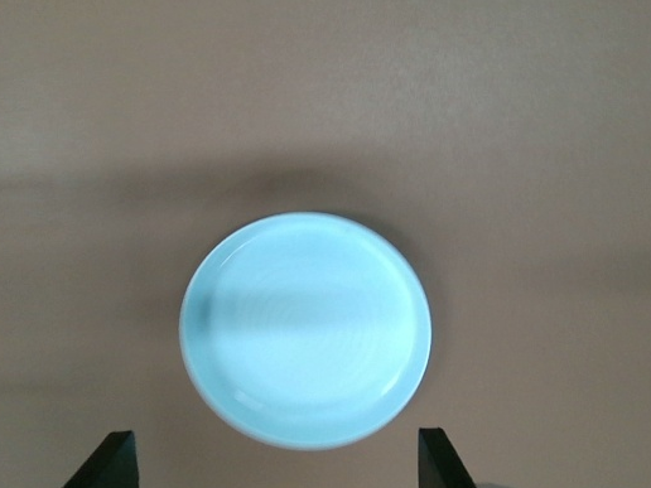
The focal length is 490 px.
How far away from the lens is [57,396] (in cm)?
39.6

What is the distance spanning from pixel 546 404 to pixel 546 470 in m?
0.06

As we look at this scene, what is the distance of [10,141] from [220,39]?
175 millimetres

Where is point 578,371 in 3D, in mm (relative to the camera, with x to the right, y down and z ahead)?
(196, 99, 379)

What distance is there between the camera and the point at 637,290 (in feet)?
1.20

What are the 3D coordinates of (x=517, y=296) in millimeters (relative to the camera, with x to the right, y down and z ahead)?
(144, 40, 369)

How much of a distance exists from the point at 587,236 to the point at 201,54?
30.4 centimetres

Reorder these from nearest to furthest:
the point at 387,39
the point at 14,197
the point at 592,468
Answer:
the point at 387,39, the point at 14,197, the point at 592,468

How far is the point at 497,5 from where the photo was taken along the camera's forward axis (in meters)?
0.33

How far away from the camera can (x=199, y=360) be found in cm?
37.5

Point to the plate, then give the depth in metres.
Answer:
(307, 328), 0.378 metres

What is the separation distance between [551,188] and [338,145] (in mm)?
155

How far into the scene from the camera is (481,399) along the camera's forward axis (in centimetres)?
38.7

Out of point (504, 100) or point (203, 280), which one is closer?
point (504, 100)

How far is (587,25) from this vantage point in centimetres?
32.9

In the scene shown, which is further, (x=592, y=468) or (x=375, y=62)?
(x=592, y=468)

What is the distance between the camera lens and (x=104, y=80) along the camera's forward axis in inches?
13.61

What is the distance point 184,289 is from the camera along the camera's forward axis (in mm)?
376
